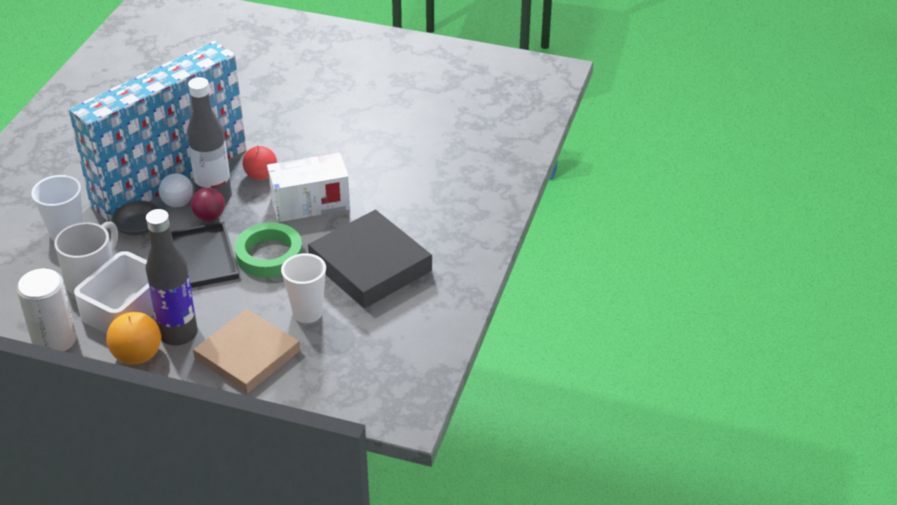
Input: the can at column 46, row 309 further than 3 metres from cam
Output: no
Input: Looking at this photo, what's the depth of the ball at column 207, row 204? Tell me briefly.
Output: I'd estimate 2.23 metres.
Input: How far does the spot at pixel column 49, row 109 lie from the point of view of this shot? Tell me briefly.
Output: Looks like 2.50 metres.
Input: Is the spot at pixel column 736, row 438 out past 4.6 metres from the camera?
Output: no
